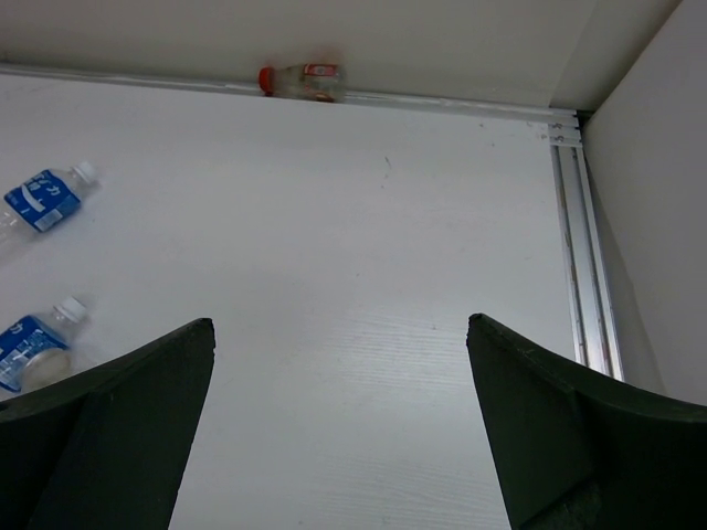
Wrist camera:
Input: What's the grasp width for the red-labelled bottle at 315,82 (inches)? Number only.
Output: 2.2
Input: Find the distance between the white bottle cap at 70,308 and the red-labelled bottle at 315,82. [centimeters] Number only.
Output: 49.8
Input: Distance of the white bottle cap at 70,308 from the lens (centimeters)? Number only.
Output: 51.8
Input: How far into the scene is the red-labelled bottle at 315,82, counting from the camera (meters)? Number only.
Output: 0.726
